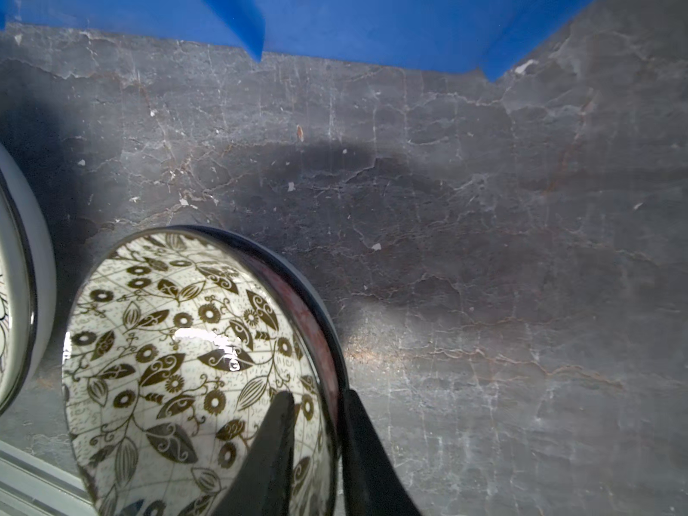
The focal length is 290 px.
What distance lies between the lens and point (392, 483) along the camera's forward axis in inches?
2.59

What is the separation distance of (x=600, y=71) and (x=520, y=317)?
4.04 inches

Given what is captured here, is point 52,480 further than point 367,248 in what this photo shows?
Yes

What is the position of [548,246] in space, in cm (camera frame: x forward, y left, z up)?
(14.1, -9.2, 0.5)

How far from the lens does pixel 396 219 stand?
0.478 ft

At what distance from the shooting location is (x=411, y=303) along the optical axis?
0.501ft

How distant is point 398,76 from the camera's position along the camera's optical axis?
133 millimetres

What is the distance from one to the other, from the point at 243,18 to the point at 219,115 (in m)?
0.057

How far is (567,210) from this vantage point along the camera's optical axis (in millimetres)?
137

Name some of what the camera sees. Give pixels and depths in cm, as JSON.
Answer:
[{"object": "leafy bowl", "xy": [179, 348], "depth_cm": 13.7}, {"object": "desk", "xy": [492, 268], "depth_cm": 14.5}]

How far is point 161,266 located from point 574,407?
0.199m

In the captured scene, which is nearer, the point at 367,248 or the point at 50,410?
the point at 367,248

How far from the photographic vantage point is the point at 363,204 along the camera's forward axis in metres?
0.146

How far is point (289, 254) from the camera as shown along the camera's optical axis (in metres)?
0.155

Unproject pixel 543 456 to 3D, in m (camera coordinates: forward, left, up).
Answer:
(0.160, -0.100, -0.093)

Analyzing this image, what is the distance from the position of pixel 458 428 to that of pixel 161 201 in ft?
0.663

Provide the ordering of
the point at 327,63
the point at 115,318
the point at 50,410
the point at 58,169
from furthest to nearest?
the point at 50,410 > the point at 58,169 > the point at 327,63 > the point at 115,318

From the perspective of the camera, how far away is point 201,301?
0.132 meters
